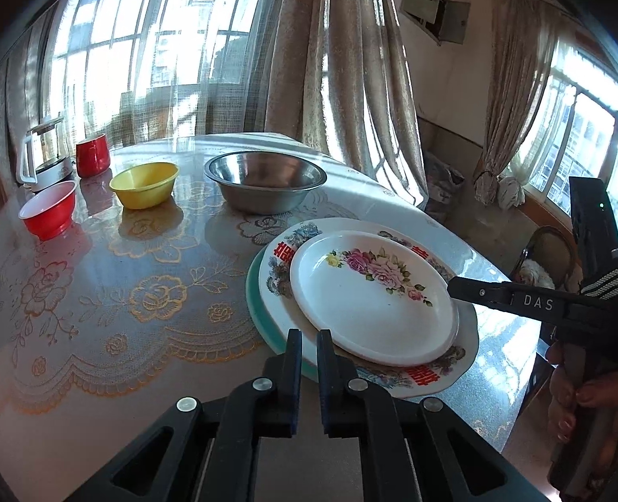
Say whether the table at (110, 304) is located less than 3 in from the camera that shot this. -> Nope.
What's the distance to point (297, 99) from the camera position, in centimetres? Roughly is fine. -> Around 91 cm.
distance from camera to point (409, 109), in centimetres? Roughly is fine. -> Somewhere near 109 cm.
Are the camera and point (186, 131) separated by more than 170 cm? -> Nope.
